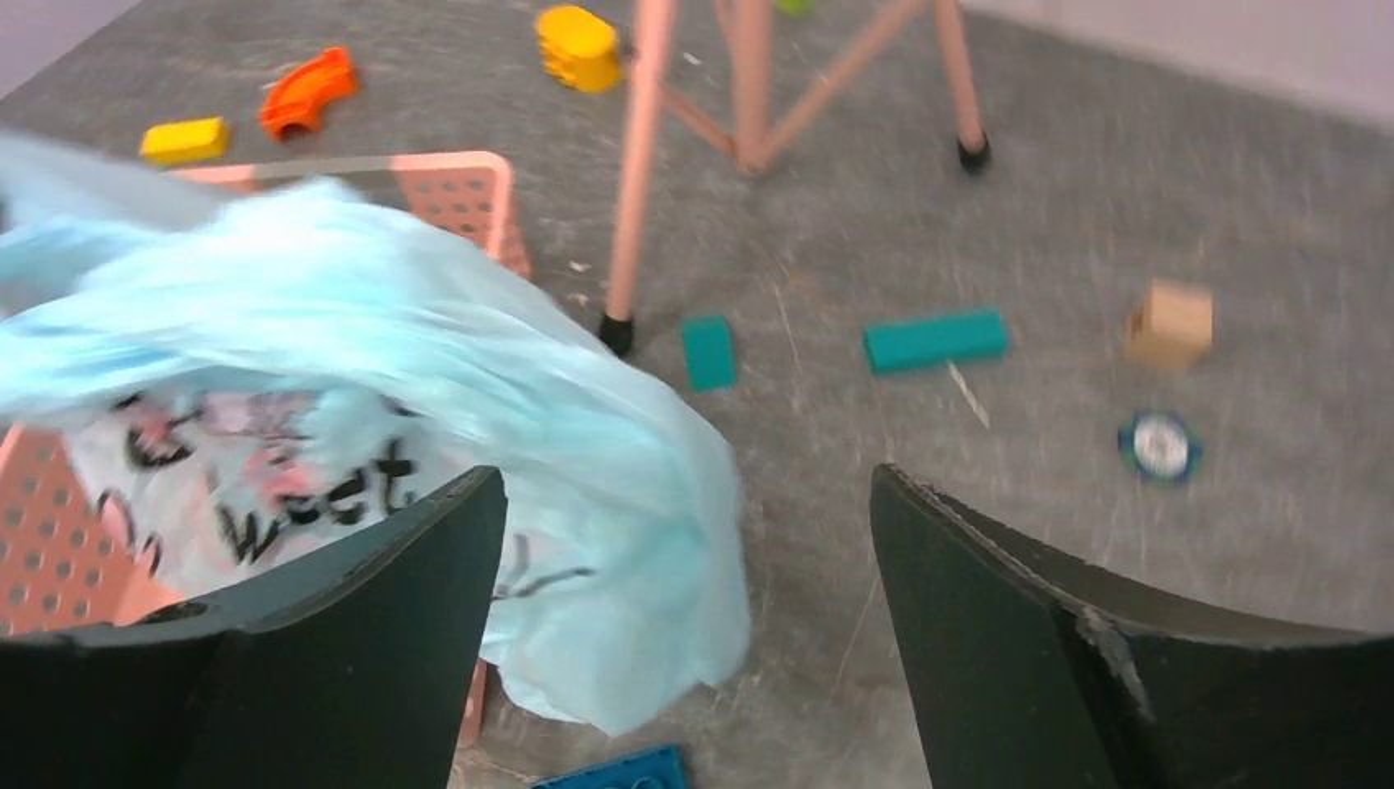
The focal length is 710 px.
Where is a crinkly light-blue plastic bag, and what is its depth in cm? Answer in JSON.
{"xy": [311, 303], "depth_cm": 16.4}
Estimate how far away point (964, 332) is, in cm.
38.9
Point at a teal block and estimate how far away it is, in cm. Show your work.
Location: (965, 336)
Edges: (866, 351), (1006, 330)
Size in pixels = sqrt((1006 - 866)^2 + (351 - 330)^2) = 142 px
Physical size ≈ 7.8 cm
Depth = focal length * physical size / size in pixels = 710 * 7.8 / 142 = 39.0 cm
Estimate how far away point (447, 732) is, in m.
0.114
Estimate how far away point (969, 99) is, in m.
0.406
